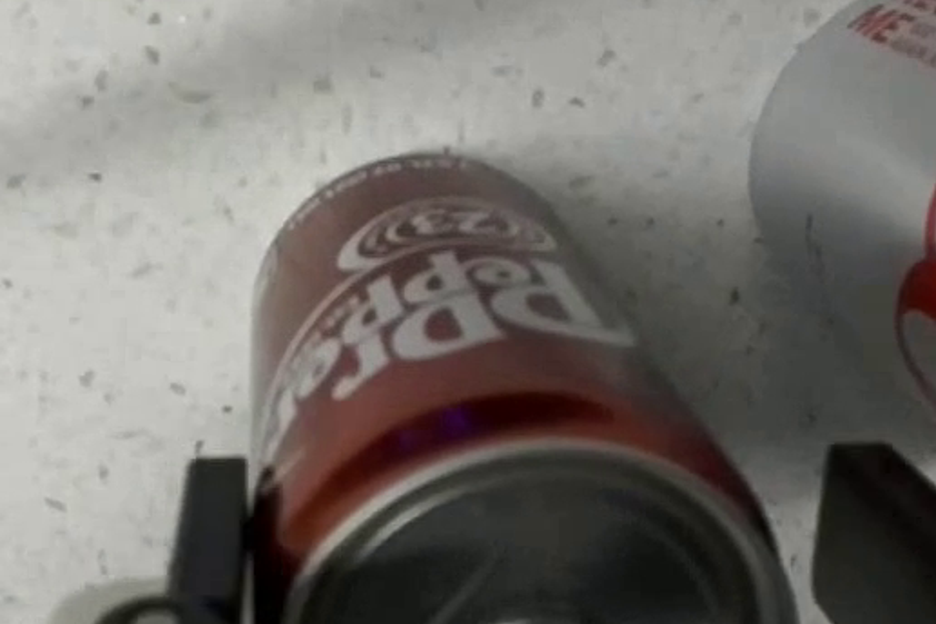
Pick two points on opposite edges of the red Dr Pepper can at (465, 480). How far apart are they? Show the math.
Real span ≈ 5.1 cm
Endpoints: (261, 479), (741, 482)
Apparent span = sqrt((741 - 261)^2 + (482 - 479)^2) = 480 px
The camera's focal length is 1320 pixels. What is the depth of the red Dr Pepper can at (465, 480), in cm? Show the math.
Depth = focal length * real span / apparent span = 1320 * 5.1 / 480 = 14.0 cm
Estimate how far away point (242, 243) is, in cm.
22.4
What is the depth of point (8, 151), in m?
0.216
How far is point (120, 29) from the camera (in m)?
0.209
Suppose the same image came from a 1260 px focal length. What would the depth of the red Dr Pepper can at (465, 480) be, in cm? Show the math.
Depth = focal length * real span / apparent span = 1260 * 5.1 / 480 = 13.4 cm
